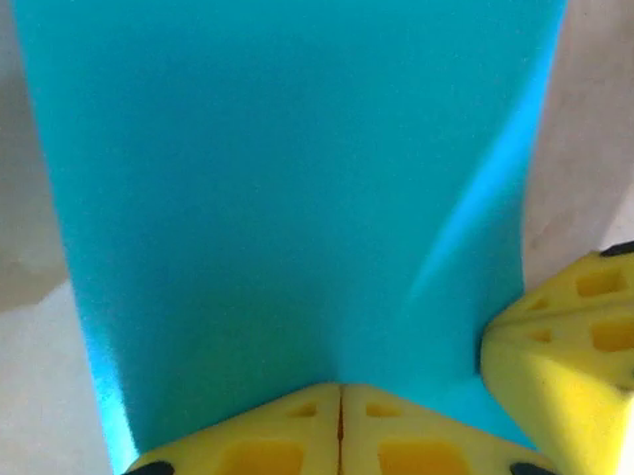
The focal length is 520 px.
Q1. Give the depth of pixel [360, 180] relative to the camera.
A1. 8.6 centimetres, roughly.

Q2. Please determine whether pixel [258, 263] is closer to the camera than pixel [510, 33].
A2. yes

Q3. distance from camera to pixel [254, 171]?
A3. It's roughly 7.4 centimetres from the lens.

